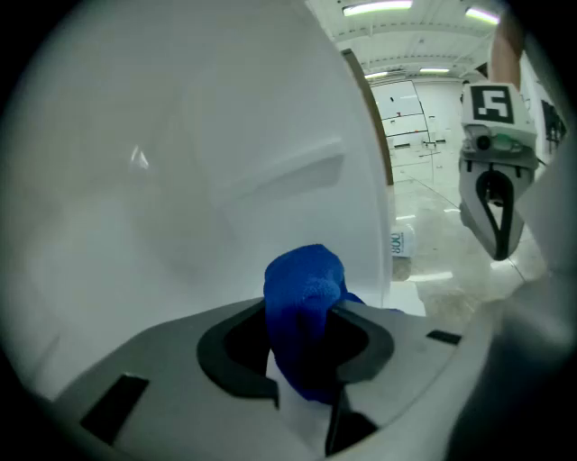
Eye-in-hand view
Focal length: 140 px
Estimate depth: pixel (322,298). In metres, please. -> About 0.072 metres.
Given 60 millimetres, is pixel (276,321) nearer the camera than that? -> Nope.
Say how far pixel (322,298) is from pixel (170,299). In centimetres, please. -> About 13.5 centimetres.
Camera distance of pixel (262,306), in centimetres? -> About 7.7 centimetres.
